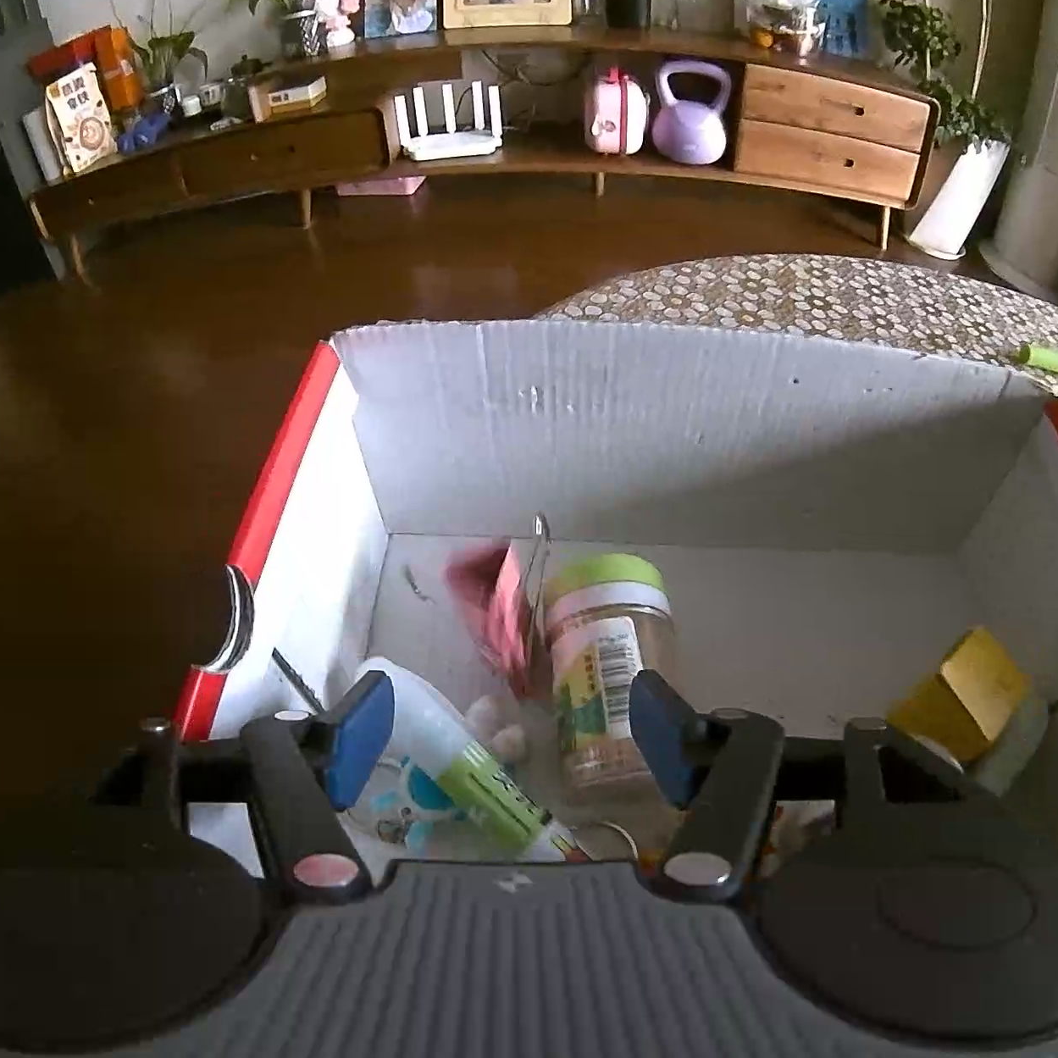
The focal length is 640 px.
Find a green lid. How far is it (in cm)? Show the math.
Location: (611, 566)
Endpoints: (547, 582), (658, 570)
Apparent span = √((658 − 547)² + (582 − 570)²) = 112 px
Real span ≈ 3.9 cm
Distance = focal length × real span / apparent span = 640 × 3.9 / 112 = 22.3 cm
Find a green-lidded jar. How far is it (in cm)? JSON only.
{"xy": [611, 627], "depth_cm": 19.9}
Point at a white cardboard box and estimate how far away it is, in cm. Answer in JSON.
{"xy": [837, 508], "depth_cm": 23.9}
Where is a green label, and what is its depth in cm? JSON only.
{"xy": [474, 780], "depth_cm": 18.1}
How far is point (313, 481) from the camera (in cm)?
18.6
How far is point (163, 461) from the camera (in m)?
1.071
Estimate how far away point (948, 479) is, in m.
0.217
